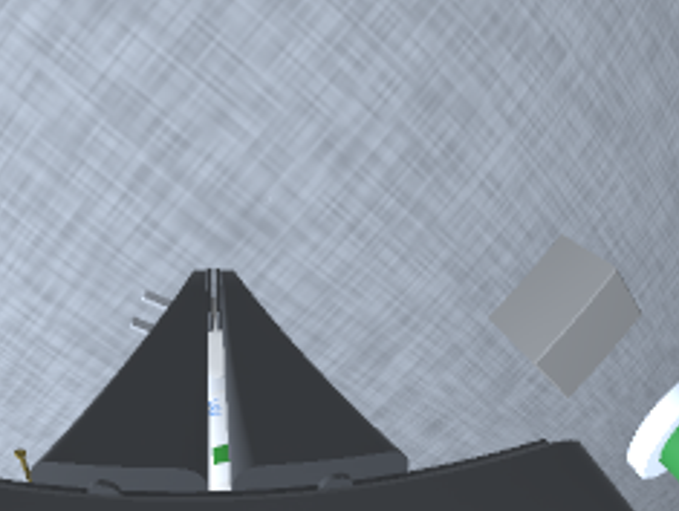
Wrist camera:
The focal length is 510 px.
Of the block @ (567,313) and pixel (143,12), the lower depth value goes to pixel (143,12).
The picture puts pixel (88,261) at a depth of 6.8 in.
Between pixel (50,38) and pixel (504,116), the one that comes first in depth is pixel (50,38).
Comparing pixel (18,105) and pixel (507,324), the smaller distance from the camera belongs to pixel (18,105).
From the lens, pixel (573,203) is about 8.8 in away.
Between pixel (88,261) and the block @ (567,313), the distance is 7.5 in.
